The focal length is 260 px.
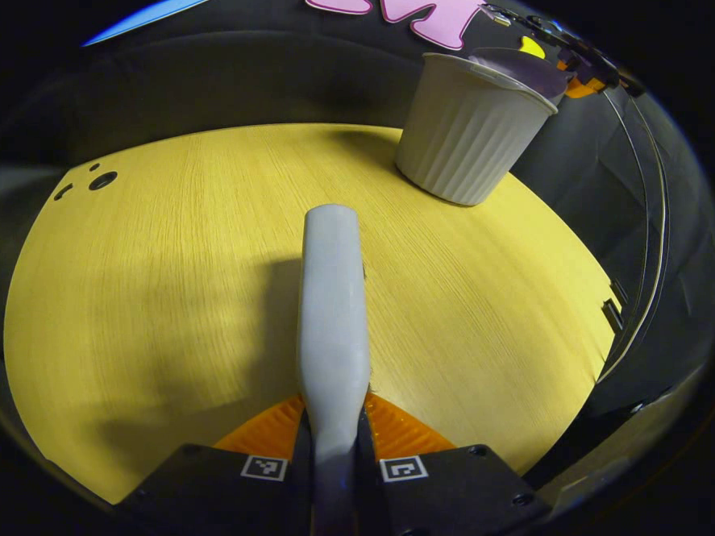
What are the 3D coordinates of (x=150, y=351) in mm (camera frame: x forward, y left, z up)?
(144, 161, -74)

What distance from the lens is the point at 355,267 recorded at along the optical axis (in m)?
0.134

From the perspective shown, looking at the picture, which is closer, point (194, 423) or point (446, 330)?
point (194, 423)

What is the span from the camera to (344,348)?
107 millimetres

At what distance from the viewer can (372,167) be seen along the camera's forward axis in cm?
36.7

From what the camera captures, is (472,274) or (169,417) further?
(472,274)

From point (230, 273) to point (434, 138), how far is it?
1.004ft

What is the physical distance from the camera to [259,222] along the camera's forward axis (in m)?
0.245

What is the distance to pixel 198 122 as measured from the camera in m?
0.308

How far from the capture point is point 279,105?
0.352m

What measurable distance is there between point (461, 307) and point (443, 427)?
0.135 meters

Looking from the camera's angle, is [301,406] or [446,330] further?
[446,330]

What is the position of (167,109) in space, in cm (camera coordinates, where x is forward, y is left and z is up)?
(24.2, 28.4, 28.8)

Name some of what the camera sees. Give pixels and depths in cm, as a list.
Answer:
- white ribbed garbage bin [467, 127]: 25.5 cm
- broom [332, 321]: 11.3 cm
- yellow desktop [143, 305]: 16.2 cm

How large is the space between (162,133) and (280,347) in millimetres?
438

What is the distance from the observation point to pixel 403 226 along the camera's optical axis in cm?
29.7

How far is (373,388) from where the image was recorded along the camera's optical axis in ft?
0.590

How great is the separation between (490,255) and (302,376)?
0.303 metres
